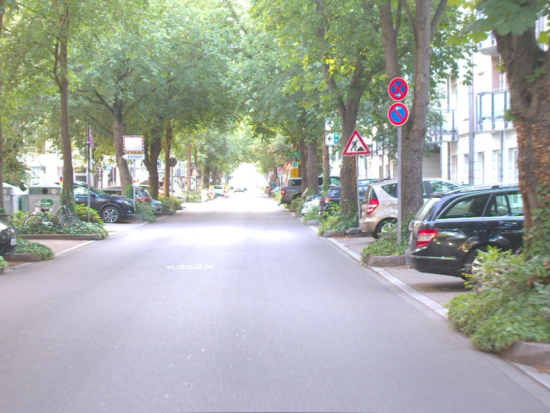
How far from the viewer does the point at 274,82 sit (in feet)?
158

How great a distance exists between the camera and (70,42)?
1210 inches

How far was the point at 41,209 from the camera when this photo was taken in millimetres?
36899

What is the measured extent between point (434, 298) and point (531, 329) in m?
5.65

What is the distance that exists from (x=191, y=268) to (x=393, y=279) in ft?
12.8

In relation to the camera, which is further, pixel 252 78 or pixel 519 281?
pixel 252 78

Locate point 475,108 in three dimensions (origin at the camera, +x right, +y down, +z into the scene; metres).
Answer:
(8.34, -4.07, 49.16)

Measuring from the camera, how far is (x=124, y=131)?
5100cm

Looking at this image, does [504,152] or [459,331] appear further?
[504,152]

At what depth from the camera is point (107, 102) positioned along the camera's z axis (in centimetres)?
5007

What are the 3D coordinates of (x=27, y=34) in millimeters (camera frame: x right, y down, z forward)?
(-6427, -4413, 30482)

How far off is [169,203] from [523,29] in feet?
171

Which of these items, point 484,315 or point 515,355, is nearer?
point 515,355

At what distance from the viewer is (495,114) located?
40.5 meters

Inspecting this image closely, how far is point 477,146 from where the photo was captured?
159ft

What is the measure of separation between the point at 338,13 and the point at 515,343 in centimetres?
2109

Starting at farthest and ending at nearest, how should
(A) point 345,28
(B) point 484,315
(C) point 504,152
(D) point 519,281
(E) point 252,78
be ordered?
(E) point 252,78 > (C) point 504,152 > (A) point 345,28 > (B) point 484,315 > (D) point 519,281

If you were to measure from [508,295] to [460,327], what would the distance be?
4.57 feet

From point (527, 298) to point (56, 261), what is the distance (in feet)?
50.3

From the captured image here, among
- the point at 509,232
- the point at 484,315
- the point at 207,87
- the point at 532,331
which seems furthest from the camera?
the point at 207,87

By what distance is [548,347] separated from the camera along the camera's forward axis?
9604 mm

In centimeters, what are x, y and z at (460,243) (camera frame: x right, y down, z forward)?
(253, 50, 1611)

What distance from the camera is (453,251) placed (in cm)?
1612
